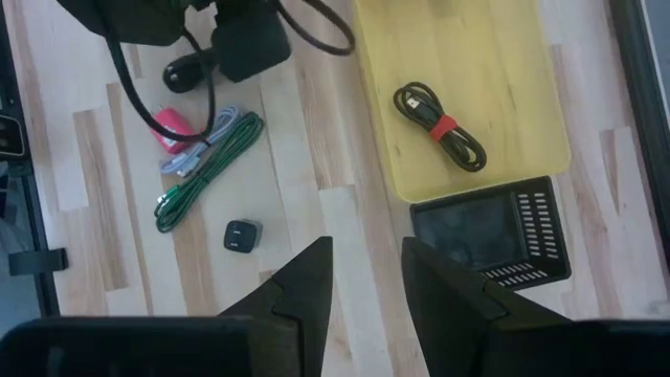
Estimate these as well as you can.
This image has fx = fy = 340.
Input: narrower than 0.7 inches, the tiny black cube located at 243,230?
Output: no
Input: From where this photo was taken, how far away is the yellow bin located at 464,46? Tell me briefly.
Output: Approximately 16 inches.
Input: How far is the yellow bin located at 464,46 located from the pink plug charger located at 171,119? Tell me briefly.
Output: 14 inches
